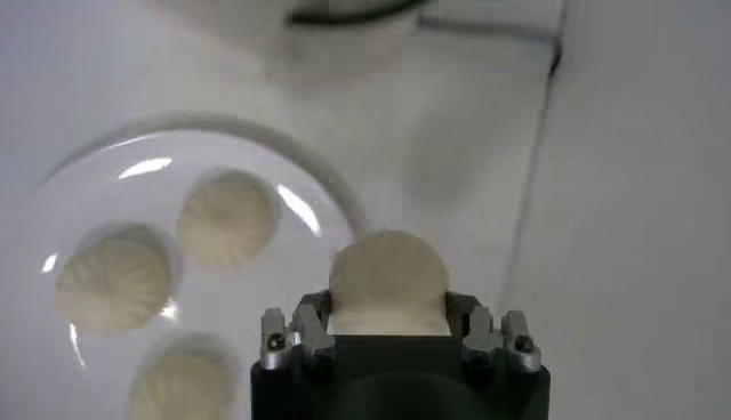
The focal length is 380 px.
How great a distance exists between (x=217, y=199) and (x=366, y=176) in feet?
0.506

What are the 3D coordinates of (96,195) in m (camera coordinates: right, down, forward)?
(-0.243, -0.014, 0.329)

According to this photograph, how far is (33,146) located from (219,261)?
19.3 centimetres

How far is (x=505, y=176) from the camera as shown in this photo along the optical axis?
454mm

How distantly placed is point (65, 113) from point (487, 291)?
46.9 cm

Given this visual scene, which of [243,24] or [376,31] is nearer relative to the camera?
[243,24]

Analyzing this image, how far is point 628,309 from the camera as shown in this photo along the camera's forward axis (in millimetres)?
284

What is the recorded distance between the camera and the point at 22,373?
0.311 meters

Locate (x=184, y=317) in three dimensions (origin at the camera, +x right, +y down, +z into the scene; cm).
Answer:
(-17.8, 10.2, 35.8)

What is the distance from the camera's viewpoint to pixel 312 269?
383 mm

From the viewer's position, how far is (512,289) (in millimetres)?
417

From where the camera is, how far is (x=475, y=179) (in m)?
0.444

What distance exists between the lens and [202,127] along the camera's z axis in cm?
37.2

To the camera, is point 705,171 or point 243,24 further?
point 243,24

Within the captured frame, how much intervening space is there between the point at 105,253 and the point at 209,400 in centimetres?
16.3

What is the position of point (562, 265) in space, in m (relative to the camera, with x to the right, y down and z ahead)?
(0.185, 0.052, 0.358)

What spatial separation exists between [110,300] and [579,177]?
457mm

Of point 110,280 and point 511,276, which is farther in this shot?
point 511,276

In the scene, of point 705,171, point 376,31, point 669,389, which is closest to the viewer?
point 669,389

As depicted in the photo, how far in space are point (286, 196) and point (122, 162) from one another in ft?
0.478

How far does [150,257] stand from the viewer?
0.348 meters

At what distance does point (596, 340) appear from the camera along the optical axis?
29.9 centimetres

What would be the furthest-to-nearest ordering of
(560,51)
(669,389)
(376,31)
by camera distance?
(560,51), (376,31), (669,389)
